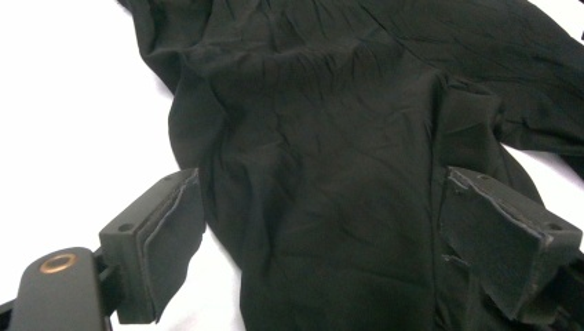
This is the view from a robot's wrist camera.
- What depth does the camera see the dark cloth at pixel (329, 138) at? No need to be exact.
- 0.17 m or so.
- Give me the range from the camera to the spot at pixel (460, 58). No need to be exact.
- The depth is 0.23 m.
- Can you measure the spot at pixel (252, 247) to the spot at pixel (536, 219)? No need to be exact.
- The distance is about 0.09 m.
- Check: the spot at pixel (391, 40) nearer than 0.16 m to camera? (yes/no)
- No
- Distance from camera to the spot at pixel (255, 90) minus distance to the spot at pixel (536, 219): what is it? No need to be exact.
- The spot at pixel (255, 90) is farther by 0.09 m.
- The spot at pixel (193, 304) and the spot at pixel (259, 182): which is further from the camera?
- The spot at pixel (259, 182) is more distant.
